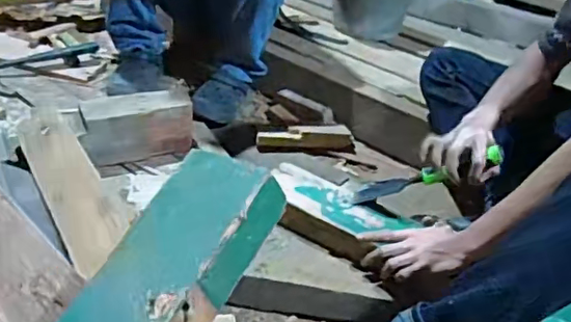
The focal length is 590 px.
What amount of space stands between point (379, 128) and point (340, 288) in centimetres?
53.2

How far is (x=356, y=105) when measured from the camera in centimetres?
135.7

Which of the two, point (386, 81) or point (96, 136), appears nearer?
point (96, 136)

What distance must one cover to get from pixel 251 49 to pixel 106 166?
44.3 cm

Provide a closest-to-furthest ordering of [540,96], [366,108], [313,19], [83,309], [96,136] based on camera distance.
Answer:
1. [83,309]
2. [540,96]
3. [96,136]
4. [366,108]
5. [313,19]

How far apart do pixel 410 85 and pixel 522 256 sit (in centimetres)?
76.1

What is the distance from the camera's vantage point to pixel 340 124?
53.76 inches

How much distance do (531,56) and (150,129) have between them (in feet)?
2.433

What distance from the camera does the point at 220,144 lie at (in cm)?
126.1

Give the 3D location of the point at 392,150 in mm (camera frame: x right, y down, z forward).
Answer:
(245, -25, 1336)

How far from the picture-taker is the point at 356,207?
0.996 m

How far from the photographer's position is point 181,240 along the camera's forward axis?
0.517 metres

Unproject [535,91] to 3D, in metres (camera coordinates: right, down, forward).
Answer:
(0.448, -0.124, 1.054)

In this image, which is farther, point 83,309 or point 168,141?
point 168,141

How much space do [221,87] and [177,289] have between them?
0.972 m

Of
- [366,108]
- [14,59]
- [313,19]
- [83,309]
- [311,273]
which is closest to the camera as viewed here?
[83,309]

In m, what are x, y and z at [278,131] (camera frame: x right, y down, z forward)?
(-0.015, -0.067, 1.338)

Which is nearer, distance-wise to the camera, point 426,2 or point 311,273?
point 311,273

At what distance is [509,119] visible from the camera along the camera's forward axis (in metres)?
1.012

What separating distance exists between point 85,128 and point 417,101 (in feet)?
2.370

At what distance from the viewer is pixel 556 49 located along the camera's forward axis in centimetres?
104.8

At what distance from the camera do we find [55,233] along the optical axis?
0.890m

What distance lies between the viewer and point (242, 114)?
56.15 inches
